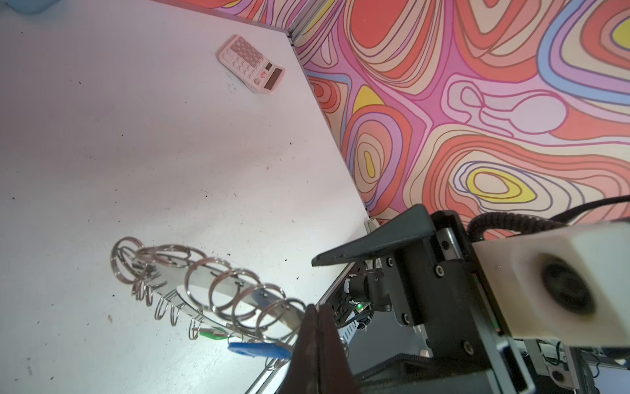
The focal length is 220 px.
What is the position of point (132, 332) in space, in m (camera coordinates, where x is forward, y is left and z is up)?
(0.299, 0.251, -0.176)

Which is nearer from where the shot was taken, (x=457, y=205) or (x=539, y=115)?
(x=539, y=115)

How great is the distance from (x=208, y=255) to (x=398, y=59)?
68.2cm

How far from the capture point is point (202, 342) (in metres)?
0.35

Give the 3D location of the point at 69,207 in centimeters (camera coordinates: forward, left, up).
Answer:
(29.1, 32.8, -1.6)

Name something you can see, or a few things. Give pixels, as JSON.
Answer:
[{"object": "keyring", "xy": [177, 277]}]

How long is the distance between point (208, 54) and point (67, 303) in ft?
1.62

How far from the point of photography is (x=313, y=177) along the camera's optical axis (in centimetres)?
63.8

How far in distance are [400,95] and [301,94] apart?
30.8 centimetres

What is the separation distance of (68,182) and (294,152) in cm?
42.6

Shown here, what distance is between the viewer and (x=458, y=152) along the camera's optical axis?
626 millimetres

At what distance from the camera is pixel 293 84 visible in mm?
694

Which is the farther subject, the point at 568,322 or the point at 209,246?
the point at 209,246

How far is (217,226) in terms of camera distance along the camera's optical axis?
415 millimetres

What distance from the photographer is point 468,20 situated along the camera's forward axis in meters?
0.53

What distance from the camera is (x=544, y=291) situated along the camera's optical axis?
0.310 feet

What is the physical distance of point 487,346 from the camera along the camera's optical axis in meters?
0.12

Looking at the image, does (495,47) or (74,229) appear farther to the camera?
(495,47)
